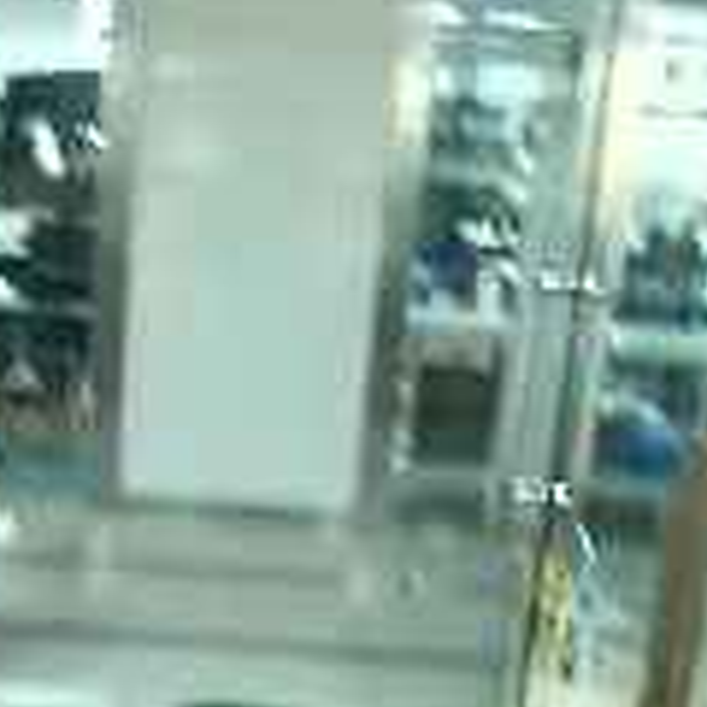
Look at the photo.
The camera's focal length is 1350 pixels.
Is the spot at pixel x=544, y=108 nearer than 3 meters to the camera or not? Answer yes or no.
Yes

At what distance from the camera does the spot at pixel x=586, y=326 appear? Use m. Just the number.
1.78

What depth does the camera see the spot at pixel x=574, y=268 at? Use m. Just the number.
1.77

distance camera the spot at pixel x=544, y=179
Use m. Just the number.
1.75

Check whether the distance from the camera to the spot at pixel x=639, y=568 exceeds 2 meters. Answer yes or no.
No

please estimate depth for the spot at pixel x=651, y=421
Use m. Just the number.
1.80

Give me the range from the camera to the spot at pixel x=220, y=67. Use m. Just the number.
1.63

